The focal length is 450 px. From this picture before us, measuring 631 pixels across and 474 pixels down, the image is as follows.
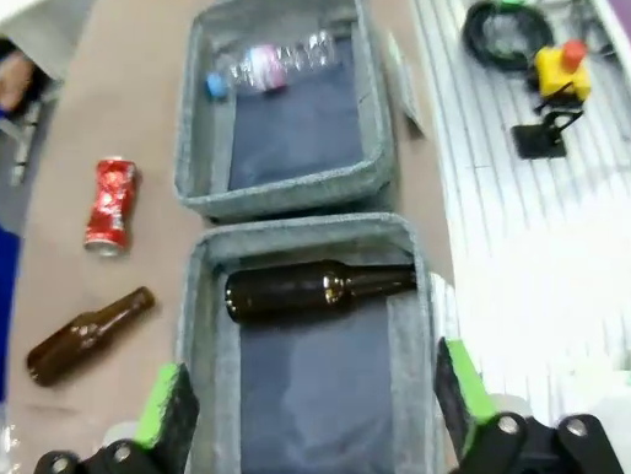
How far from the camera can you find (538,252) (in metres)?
0.556

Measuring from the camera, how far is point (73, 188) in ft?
1.942

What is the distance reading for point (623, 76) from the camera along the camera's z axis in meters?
0.608

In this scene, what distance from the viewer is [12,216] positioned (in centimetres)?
193.4

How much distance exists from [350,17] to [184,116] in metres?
0.260

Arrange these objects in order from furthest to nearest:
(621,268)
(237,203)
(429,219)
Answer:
(621,268) > (429,219) > (237,203)

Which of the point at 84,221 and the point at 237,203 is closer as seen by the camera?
the point at 237,203

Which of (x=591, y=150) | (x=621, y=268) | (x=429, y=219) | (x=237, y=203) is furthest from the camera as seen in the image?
(x=591, y=150)

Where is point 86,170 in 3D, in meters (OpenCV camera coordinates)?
(-0.340, -0.101, 0.598)

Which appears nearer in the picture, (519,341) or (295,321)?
(295,321)

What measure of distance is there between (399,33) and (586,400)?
54.2 centimetres

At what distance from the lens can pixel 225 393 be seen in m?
0.436

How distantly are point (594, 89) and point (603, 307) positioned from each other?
1.202 ft

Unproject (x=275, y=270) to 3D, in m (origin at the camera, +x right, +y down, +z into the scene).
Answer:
(-0.039, 0.033, 0.432)

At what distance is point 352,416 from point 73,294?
39.3cm

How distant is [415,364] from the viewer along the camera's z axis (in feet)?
1.343

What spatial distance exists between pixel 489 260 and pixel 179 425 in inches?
20.79

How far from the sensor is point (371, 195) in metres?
0.478

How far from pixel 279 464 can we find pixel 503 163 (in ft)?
1.648

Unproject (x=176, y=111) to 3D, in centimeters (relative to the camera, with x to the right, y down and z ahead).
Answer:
(-19.6, -17.9, 59.4)

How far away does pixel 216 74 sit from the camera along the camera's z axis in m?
0.559

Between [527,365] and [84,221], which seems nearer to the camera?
[527,365]

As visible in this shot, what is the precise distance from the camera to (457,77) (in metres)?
0.677
